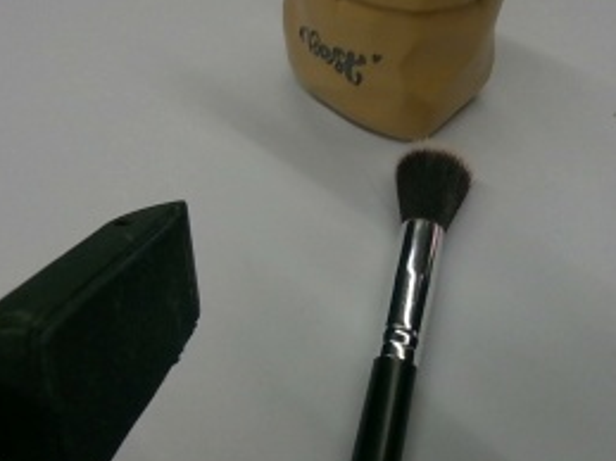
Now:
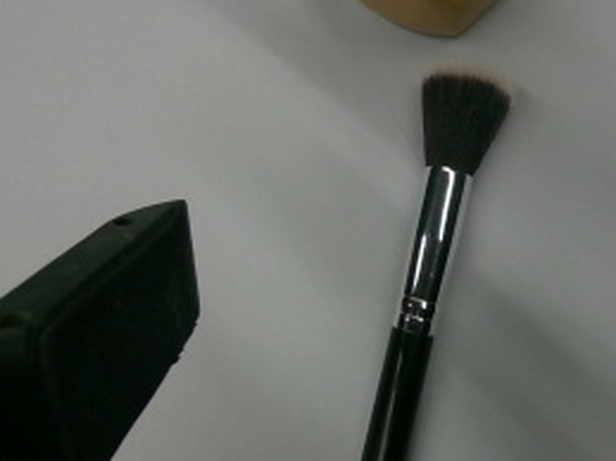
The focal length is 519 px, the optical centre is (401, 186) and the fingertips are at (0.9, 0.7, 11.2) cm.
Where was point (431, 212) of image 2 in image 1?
[412, 254]
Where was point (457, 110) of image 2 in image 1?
[431, 175]
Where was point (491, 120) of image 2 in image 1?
[458, 186]
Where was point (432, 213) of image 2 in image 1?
[412, 254]
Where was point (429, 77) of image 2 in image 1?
[404, 157]
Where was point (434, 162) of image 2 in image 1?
[410, 217]
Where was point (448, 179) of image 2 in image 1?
[425, 227]
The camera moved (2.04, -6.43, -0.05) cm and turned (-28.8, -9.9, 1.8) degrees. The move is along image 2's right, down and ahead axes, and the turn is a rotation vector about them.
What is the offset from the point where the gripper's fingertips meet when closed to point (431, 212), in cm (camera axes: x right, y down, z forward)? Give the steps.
Match in image 1: (412, 254)
Lens distortion: small
With the camera's turn undone = (412, 254) rotated by (28.8, 9.9, -1.8) degrees = (507, -21)
Parallax in y = -21 - 212 = -233 px
Pixels from centre = -21 - 186 = -207 px
Depth = (focal length * move down - pixels from centre * move ahead) / parallax = (519 * (-6.43) - (-207) * (-0.05)) / (-233) = (-3337.17 - 10.35) / (-233) = -3347.52 / (-233) = 14.4 cm
Right of the camera = (x - centre x) * depth / focal length = (431 - 401) * 14.4 / 519 = 0.8 cm
Down from the camera = (y - centre y) * depth / focal length = (212 - 186) * 14.4 / 519 = 0.7 cm
From the fingertips = (right, down, depth) - fingertips = (0.8, 0.7, 14.4) - (0.9, 0.7, 11.2) = (-0.1, 0.0, 3.2) cm
Between the fingers? no
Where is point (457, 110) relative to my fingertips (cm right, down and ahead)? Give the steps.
Match in image 1: (431, 175)
Lens distortion: small
With the camera's turn undone = (431, 175) rotated by (28.8, 9.9, -1.8) degrees = (532, -122)
Parallax in y = -122 - 110 = -232 px
Pixels from centre = -122 - 186 = -308 px
Depth = (focal length * move down - pixels from centre * move ahead) / parallax = (519 * (-6.43) - (-308) * (-0.05)) / (-232) = (-3337.17 - 15.4) / (-232) = -3352.57 / (-232) = 14.5 cm
Right of the camera = (x - centre x) * depth / focal length = (457 - 401) * 14.5 / 519 = 1.6 cm
Down from the camera = (y - centre y) * depth / focal length = (110 - 186) * 14.5 / 519 = -2.1 cm
From the fingertips = (right, down, depth) - fingertips = (1.6, -2.1, 14.5) - (0.9, 0.7, 11.2) = (0.7, -2.8, 3.3) cm
Between the fingers? no
